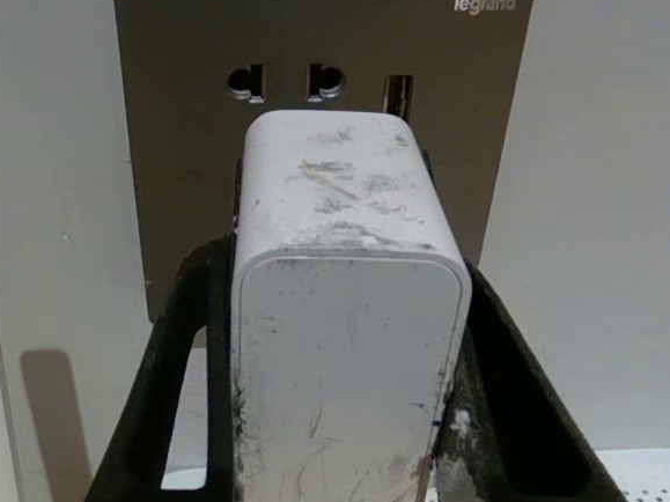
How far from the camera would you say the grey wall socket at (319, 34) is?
Seen from the camera, the grey wall socket at (319, 34) lies at a depth of 15.7 cm.

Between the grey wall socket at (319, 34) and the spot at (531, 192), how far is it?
The vector from the spot at (531, 192) to the grey wall socket at (319, 34) has a length of 7.2 cm.

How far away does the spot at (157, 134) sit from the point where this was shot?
The estimated depth of the spot at (157, 134) from the camera is 16.3 cm.

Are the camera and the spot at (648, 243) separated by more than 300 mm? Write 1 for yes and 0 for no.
0

